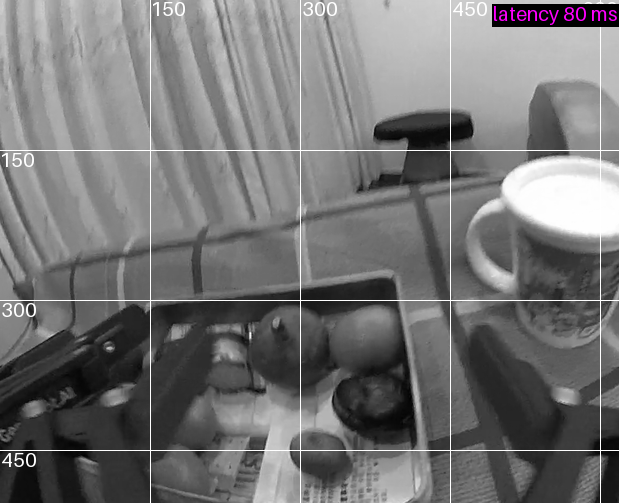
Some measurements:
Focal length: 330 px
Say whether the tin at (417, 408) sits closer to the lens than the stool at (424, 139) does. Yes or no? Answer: yes
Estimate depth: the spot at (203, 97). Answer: 121.9cm
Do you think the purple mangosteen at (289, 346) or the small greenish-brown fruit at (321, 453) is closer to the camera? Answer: the small greenish-brown fruit
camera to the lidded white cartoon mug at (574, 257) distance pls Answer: 12.1cm
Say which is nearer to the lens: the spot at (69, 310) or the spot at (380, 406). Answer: the spot at (380, 406)
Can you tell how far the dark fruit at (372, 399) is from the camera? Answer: 14.9cm
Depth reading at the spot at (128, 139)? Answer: 107.0cm
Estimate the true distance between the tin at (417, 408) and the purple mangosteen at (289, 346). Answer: 8.3cm
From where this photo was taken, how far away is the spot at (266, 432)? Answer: 17.5cm
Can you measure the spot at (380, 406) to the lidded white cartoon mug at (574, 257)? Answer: 12.0cm
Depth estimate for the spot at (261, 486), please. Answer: 14.2cm
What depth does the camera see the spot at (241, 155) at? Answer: 144.6cm
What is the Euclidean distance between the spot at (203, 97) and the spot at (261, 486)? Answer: 138.3cm
